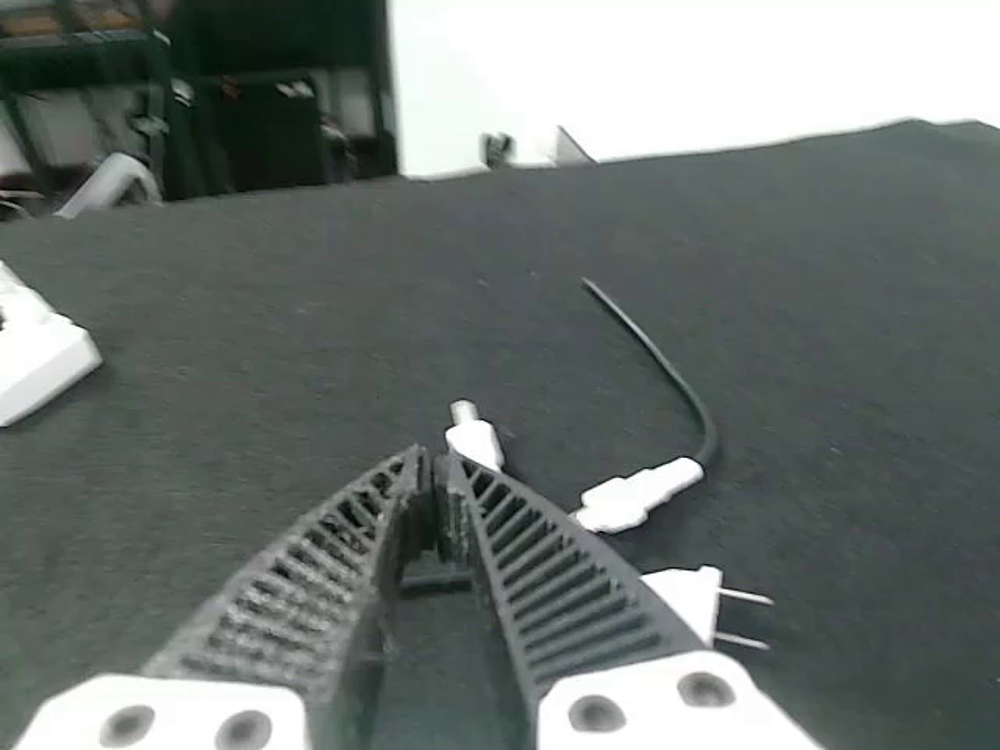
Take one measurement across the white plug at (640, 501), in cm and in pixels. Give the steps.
True size ~ 1.6 cm
Endpoints: (633, 475), (646, 518)
Size in pixels = sqrt((646 - 633)**2 + (518 - 475)**2) = 45 px
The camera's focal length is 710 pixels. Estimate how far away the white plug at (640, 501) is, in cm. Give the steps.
Distance = focal length * true size / size in pixels = 710 * 1.6 / 45 = 25.2 cm
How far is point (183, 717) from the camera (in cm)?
7.0
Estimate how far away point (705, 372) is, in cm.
30.7
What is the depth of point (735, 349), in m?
0.32
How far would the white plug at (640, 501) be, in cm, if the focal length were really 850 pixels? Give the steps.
Distance = focal length * true size / size in pixels = 850 * 1.6 / 45 = 30.2 cm
